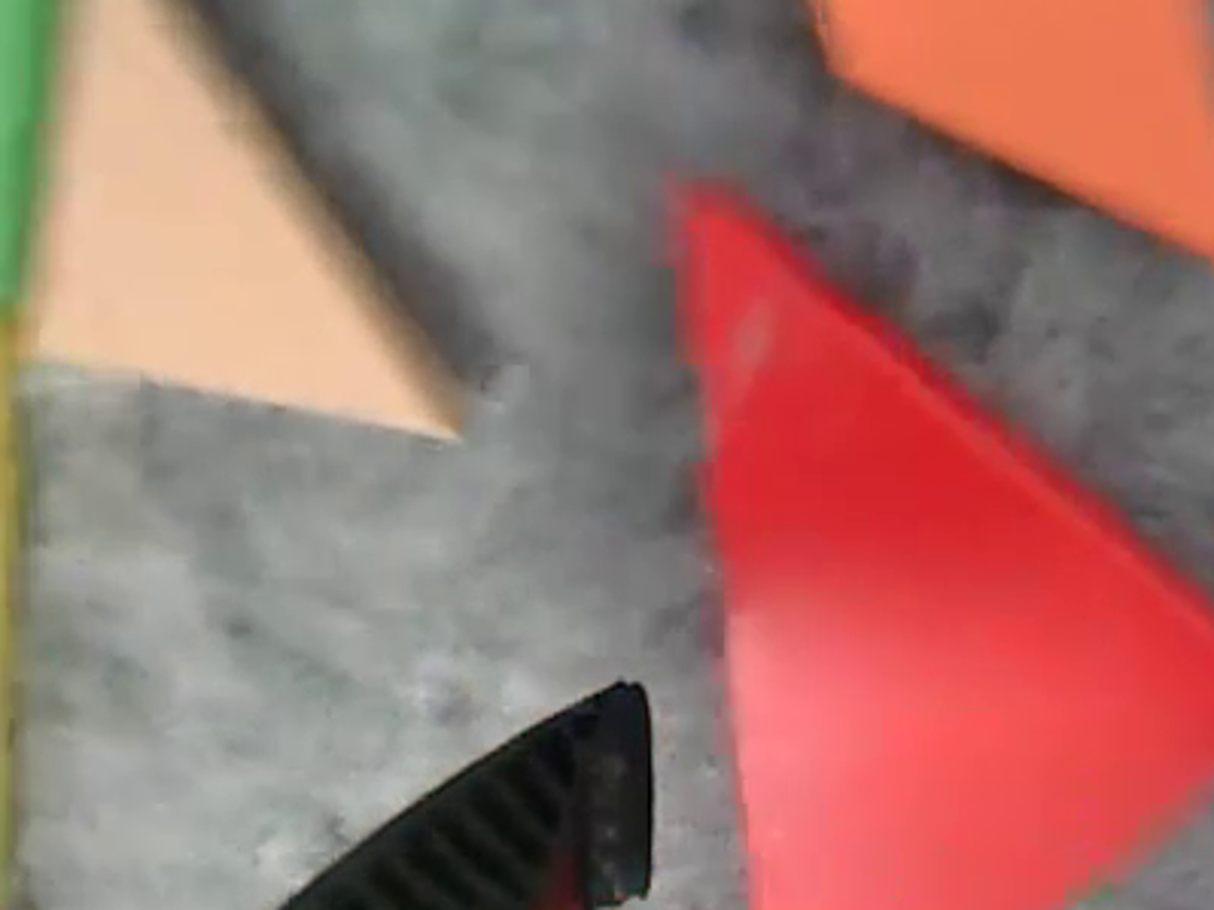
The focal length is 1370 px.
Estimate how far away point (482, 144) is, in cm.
11.2
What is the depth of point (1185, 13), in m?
0.100
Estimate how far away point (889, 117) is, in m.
0.110
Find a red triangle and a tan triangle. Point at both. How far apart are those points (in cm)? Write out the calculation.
Red triangle: at (984, 695), depth ≈ 11.8 cm
Tan triangle: at (193, 266), depth ≈ 10.8 cm
Gap across the image ≈ 7.3 cm
Depth gap = 11.8 - 10.8 = 1.0 cm
Total distance = √(gap across the image² + depth gap²) = √(7.3² + 1.0²) = 7.4 cm
